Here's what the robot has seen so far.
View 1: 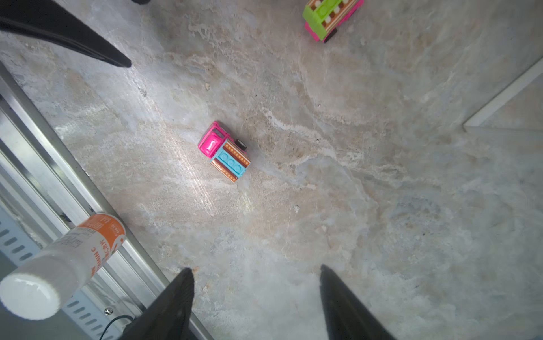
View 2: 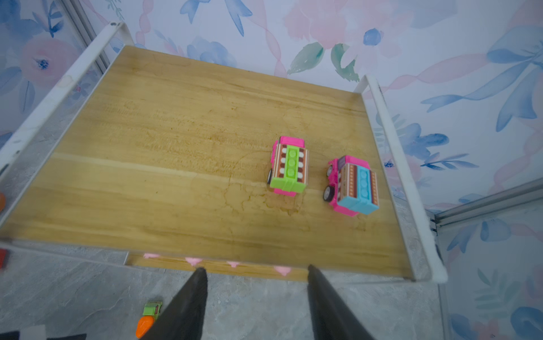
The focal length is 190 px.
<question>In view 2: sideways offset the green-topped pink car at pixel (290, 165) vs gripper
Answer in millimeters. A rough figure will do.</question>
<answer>25 right</answer>
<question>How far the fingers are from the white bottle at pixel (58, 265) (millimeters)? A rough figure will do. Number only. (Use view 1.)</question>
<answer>165</answer>
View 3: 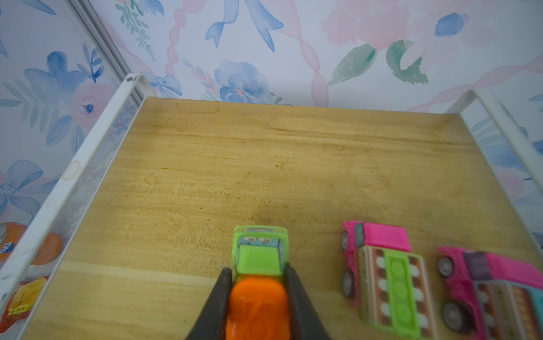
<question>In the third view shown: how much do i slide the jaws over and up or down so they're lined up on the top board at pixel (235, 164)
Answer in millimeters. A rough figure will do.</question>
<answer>15 left; 25 up</answer>
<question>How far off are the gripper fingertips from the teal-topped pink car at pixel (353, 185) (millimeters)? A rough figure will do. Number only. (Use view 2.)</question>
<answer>93</answer>
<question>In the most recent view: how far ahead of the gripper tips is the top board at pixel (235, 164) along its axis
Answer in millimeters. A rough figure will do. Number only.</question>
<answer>72</answer>
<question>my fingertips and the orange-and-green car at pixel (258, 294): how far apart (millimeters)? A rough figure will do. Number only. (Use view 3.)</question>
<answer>21</answer>
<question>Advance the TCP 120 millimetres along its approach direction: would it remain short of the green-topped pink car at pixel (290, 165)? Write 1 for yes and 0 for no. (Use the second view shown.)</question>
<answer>0</answer>
